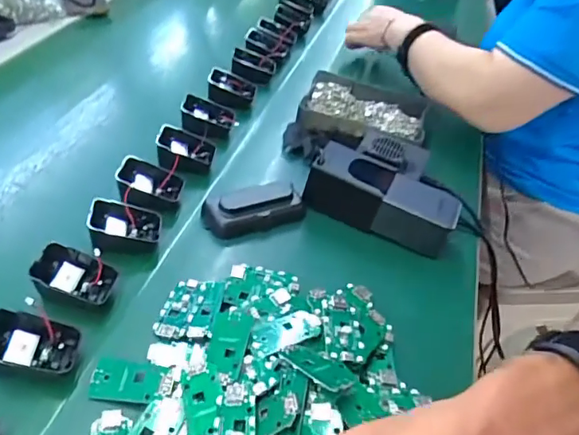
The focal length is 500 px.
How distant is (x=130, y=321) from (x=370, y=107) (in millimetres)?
424

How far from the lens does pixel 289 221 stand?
1.741 ft

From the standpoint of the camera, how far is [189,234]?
1.889ft

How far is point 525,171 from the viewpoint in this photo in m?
0.739

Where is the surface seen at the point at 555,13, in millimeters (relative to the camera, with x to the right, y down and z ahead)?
(309, -240, 608)

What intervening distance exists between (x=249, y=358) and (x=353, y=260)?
189 mm

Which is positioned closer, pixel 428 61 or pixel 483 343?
pixel 483 343

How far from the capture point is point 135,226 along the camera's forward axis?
493 millimetres

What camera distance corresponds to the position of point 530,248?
0.774 metres

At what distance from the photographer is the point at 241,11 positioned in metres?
1.391

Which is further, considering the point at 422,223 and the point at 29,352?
the point at 422,223

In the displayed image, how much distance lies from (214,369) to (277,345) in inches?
2.15

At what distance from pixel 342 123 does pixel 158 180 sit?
24.1 cm

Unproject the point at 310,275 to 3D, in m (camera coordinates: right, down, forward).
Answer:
(0.021, 0.062, 0.544)

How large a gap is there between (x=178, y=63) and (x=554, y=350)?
130.0 centimetres

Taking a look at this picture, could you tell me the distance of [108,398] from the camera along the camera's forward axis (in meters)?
0.367

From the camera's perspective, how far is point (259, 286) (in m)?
0.457

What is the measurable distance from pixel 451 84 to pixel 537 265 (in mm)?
314

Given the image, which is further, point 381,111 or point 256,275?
point 381,111

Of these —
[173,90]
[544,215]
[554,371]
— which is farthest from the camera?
[173,90]

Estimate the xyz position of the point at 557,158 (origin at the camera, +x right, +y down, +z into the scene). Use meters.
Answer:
(0.367, -0.083, 0.722)

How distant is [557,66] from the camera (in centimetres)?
61.8

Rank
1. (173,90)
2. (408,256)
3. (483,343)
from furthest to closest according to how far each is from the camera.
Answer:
(173,90)
(483,343)
(408,256)
